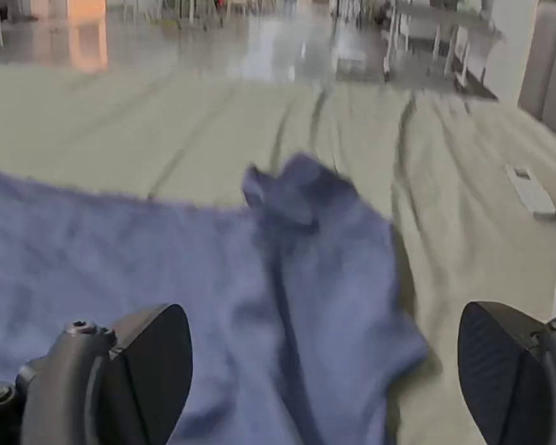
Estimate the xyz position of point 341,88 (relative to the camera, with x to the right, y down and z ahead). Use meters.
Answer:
(0.169, -0.359, 0.920)

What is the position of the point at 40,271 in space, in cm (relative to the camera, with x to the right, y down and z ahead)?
(-25.6, 6.4, 34.4)

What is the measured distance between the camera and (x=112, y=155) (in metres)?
0.554

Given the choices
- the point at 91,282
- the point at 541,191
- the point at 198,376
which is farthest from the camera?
the point at 541,191

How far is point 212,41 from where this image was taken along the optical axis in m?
4.130

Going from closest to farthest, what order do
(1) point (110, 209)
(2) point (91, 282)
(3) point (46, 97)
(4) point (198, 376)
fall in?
1. (4) point (198, 376)
2. (2) point (91, 282)
3. (1) point (110, 209)
4. (3) point (46, 97)

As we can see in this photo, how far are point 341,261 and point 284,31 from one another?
5.318m

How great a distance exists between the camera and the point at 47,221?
16.03 inches

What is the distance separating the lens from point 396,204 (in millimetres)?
483

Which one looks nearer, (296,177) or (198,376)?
(198,376)

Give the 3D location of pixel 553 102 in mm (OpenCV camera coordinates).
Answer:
(719, -287, 723)

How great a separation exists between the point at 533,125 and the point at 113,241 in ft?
3.172

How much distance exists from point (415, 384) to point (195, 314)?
0.202 m

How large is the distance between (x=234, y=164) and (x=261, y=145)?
0.084 meters

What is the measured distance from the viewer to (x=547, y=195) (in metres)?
0.478

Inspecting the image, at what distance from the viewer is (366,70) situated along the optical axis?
3161 millimetres

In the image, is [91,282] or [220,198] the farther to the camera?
[220,198]

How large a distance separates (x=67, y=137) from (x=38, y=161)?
9.5 centimetres

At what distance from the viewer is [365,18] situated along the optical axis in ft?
19.717

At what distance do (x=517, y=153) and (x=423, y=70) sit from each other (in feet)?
11.155

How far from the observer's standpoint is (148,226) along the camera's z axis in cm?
42.4

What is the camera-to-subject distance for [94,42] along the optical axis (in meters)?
4.046
